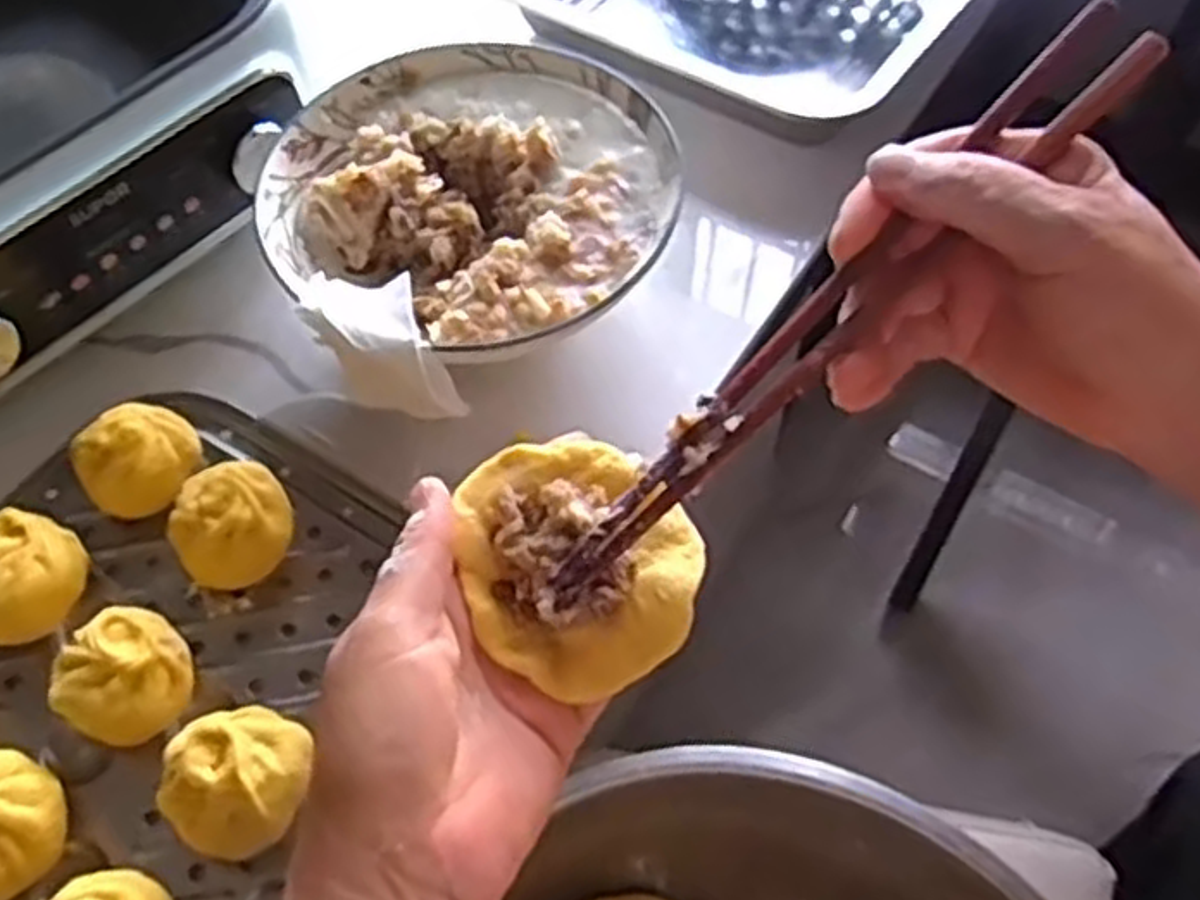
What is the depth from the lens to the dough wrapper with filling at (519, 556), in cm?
34.6
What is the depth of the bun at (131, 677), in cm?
43.4
